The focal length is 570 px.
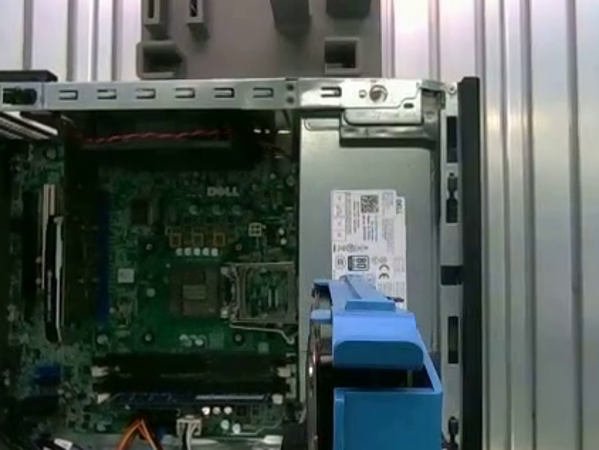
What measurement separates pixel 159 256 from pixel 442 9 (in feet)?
1.06

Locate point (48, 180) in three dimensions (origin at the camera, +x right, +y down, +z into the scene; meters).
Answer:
(-0.211, -0.037, 0.481)

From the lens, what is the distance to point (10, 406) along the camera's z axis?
467 mm

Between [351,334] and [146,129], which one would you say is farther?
[146,129]

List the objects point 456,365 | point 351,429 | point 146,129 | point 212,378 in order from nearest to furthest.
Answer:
point 351,429 → point 456,365 → point 146,129 → point 212,378

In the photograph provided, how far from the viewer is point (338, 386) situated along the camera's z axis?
0.11 metres

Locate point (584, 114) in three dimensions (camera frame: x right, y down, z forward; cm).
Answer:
(24.7, -9.6, 47.9)

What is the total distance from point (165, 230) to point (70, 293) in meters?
0.09

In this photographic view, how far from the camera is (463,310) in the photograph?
0.31m

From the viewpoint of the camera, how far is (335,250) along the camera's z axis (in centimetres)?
32.4

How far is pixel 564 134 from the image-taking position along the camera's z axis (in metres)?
0.48

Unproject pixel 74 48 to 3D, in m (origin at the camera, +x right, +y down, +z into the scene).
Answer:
(-0.199, -0.156, 0.507)

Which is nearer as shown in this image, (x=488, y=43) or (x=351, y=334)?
(x=351, y=334)

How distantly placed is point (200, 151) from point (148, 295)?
0.565 ft

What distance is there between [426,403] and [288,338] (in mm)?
363

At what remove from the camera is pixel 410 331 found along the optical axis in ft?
0.37

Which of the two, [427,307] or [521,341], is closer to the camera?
[427,307]

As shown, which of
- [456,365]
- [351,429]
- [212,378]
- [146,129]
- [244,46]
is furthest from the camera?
[244,46]

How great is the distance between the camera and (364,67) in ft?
1.59

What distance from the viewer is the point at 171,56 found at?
1.542ft

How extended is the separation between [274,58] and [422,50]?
0.13 metres

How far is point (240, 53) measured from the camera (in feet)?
1.61

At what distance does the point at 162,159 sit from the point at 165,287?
0.13m
